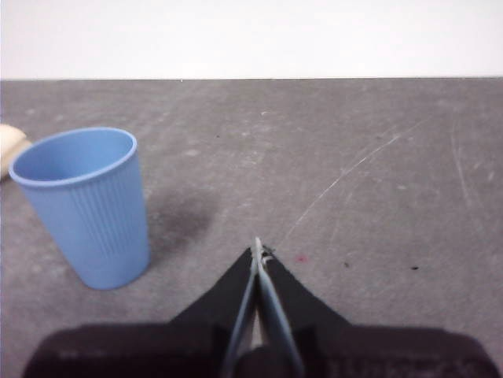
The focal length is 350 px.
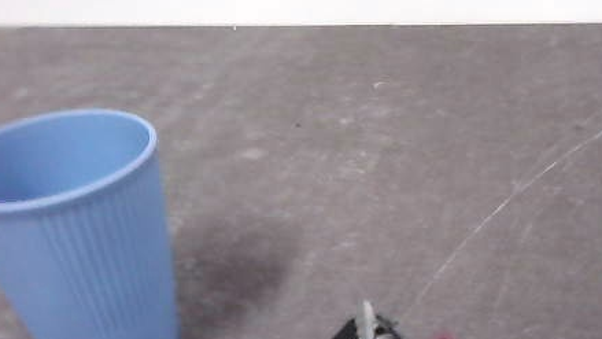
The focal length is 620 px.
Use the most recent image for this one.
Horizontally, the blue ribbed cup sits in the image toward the left.
